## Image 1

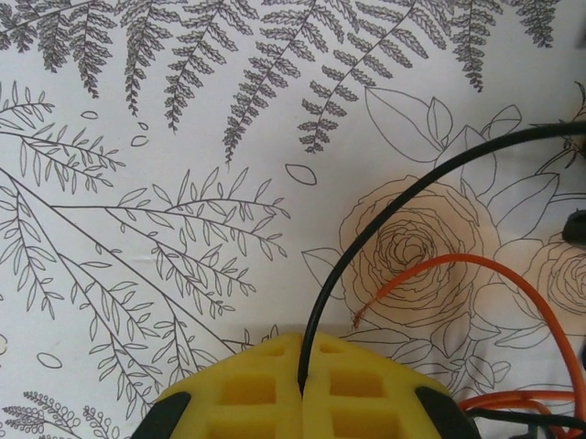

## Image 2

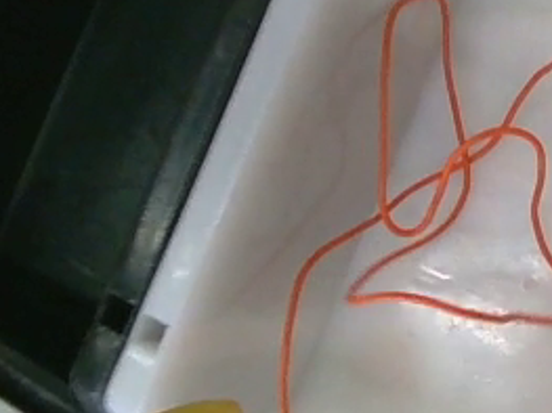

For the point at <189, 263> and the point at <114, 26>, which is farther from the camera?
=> the point at <114, 26>
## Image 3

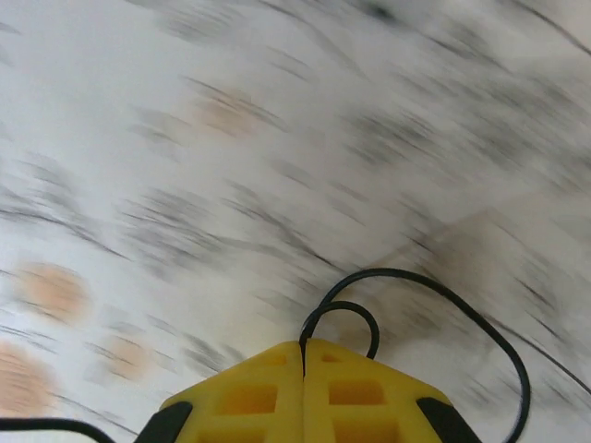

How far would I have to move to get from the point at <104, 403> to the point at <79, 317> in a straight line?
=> 2.9 centimetres
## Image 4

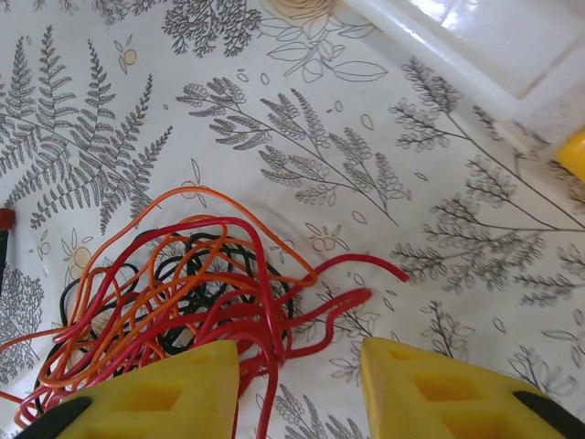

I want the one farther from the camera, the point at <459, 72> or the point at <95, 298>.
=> the point at <95, 298>
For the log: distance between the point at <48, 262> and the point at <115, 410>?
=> 15.1 centimetres
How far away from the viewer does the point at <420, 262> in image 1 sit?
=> 9.2 centimetres
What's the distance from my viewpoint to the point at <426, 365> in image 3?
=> 9.6 centimetres
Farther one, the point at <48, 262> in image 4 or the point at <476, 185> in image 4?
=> the point at <48, 262> in image 4
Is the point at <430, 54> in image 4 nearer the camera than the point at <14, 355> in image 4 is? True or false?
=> true
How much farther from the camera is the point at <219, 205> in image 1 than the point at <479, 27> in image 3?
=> 2.5 centimetres
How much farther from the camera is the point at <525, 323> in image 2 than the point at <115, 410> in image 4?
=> 15.5 centimetres
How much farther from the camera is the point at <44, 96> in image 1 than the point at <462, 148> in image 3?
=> 2.3 centimetres
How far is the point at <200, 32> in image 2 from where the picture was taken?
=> 26.9 centimetres
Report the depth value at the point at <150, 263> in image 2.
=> 17.8 centimetres
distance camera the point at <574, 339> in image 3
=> 9.1 centimetres
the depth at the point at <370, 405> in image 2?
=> 23.4 centimetres
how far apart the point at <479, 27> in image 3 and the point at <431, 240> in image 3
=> 4.6 centimetres
